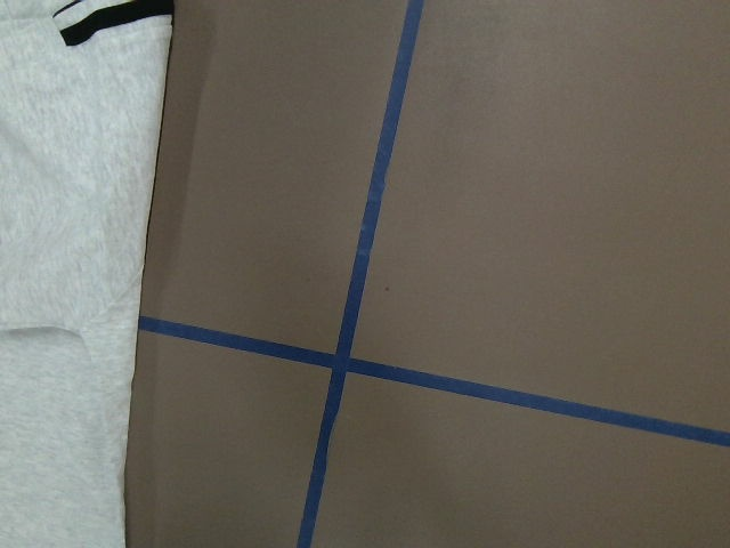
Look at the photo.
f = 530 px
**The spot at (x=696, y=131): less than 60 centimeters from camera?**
yes

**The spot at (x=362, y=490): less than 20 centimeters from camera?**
no

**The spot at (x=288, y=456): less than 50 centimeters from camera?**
yes

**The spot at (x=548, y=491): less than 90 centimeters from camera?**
yes

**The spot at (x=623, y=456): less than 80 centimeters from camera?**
yes

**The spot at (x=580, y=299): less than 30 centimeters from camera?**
no

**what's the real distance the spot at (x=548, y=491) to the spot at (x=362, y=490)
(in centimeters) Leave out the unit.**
12.9

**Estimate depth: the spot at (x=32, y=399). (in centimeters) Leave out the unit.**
36.7

